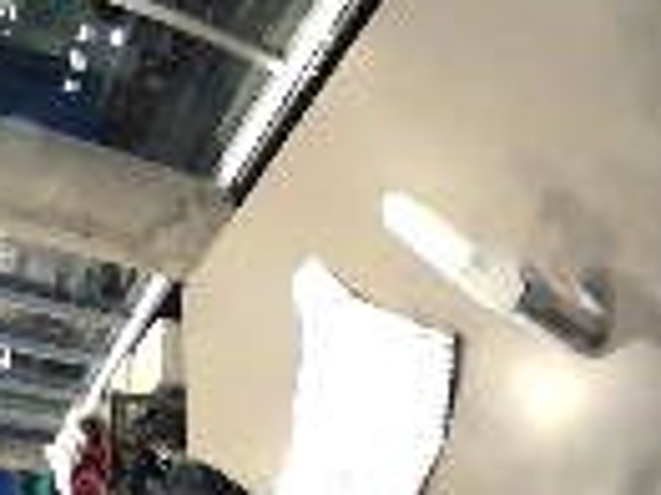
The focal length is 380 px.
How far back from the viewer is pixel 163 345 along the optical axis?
7.275ft

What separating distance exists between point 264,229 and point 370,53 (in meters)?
0.423

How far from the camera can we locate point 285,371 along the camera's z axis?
0.638 meters

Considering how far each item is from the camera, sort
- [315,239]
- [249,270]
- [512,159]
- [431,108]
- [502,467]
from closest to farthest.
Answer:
[502,467], [512,159], [431,108], [315,239], [249,270]

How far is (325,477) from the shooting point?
17.97 inches

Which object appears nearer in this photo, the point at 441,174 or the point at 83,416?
the point at 441,174

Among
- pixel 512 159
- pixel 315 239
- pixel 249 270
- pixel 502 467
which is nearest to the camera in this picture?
pixel 502 467

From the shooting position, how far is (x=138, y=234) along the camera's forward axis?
5.648 ft

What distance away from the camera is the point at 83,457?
1390mm

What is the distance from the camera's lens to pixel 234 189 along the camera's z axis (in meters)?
2.208

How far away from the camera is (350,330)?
0.533 m

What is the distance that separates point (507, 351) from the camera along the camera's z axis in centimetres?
38.1

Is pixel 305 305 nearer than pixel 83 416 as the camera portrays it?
Yes

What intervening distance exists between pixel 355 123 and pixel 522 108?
31.3cm

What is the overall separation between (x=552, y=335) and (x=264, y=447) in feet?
1.693

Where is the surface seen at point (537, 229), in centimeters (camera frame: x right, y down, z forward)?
(21.8, -1.9, 39.3)

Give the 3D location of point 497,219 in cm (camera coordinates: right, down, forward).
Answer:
(18.9, -3.1, 43.3)

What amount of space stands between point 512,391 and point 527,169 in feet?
0.755

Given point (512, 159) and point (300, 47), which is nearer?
point (512, 159)

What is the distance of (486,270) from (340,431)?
0.354 metres

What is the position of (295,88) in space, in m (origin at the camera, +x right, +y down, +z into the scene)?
(-0.149, -0.821, 1.911)

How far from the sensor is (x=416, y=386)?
0.430 metres

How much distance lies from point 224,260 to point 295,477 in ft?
1.981
